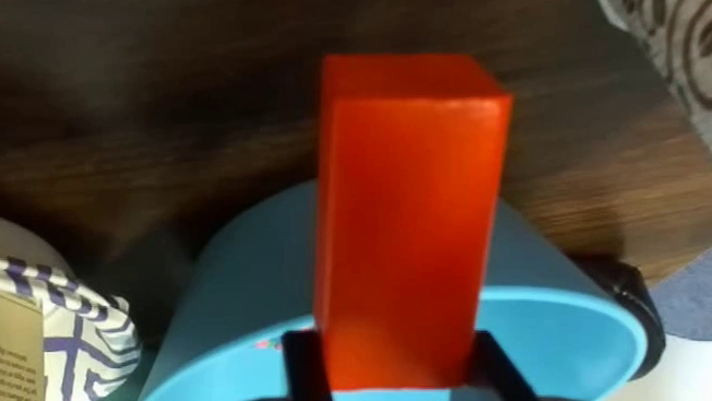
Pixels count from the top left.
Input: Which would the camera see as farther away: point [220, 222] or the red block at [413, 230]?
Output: point [220, 222]
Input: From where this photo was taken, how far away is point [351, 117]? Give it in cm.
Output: 14.0 cm
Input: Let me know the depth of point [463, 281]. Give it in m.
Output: 0.155 m
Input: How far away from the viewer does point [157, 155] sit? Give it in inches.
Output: 9.4 in
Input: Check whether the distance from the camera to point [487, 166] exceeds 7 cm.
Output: yep
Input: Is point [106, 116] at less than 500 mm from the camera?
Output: yep
